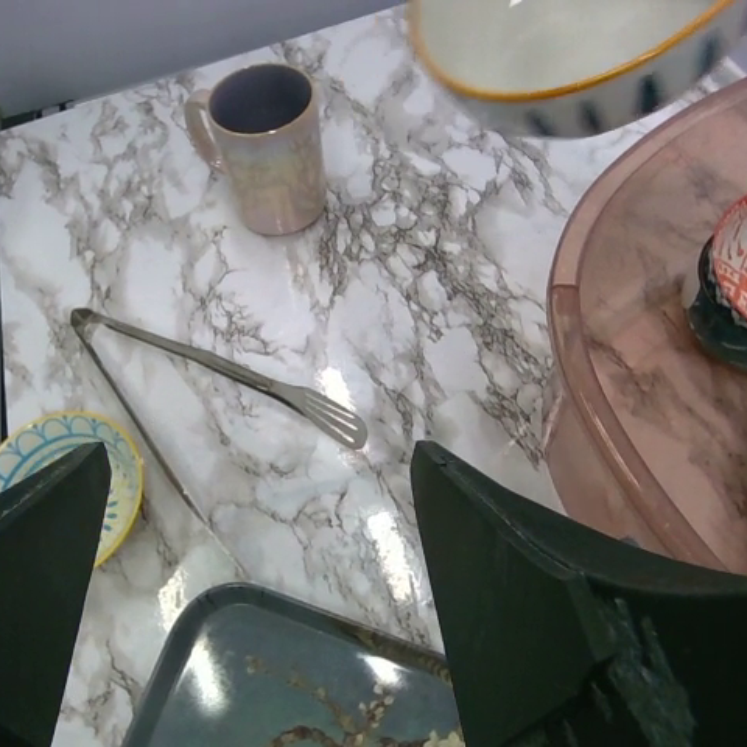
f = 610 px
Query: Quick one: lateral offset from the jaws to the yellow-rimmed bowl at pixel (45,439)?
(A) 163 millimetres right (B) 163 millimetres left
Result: (B)
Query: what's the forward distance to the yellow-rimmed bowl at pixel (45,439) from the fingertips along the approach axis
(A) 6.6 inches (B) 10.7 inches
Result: (A)
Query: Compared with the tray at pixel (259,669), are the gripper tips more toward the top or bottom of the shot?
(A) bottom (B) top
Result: (B)
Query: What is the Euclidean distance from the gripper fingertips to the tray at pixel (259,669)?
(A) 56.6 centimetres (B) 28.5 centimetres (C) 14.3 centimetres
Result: (B)
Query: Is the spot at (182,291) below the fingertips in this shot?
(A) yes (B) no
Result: (B)
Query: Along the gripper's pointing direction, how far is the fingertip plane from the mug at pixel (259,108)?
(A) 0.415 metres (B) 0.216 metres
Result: (A)
